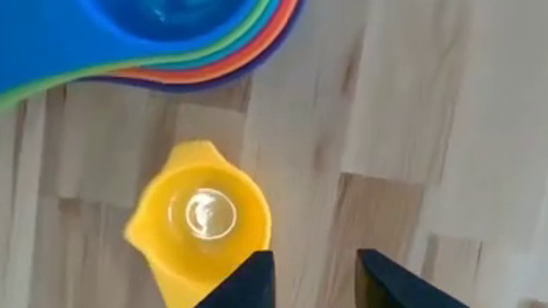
> Quick one: lateral offset from the jaws to the small yellow plastic measuring cup? Reply in plain English.
From here, 4.1 cm left.
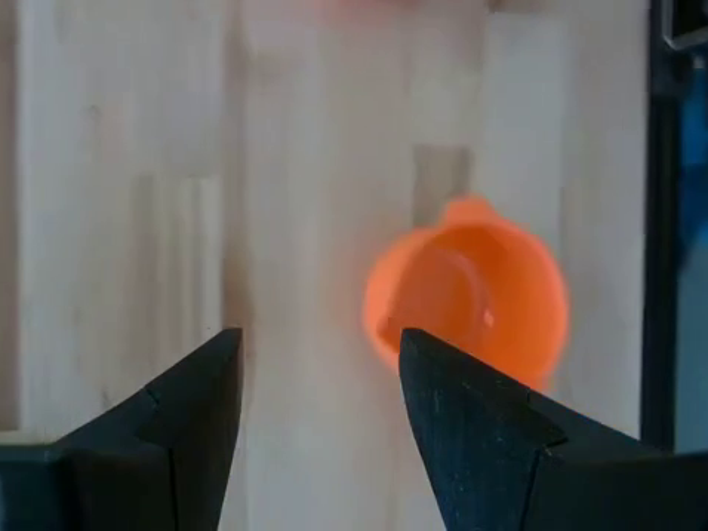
> Quick one: lateral offset from the jaws to the orange plastic cup? Reply in plain English.
From here, 8.2 cm right.
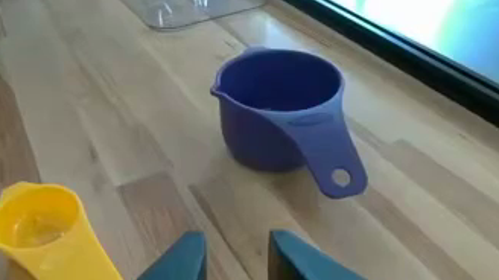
> Quick one: lateral offset from the jaws to the yellow cup near x=38, y=230? Reply in plain English.
From here, 10.6 cm left.
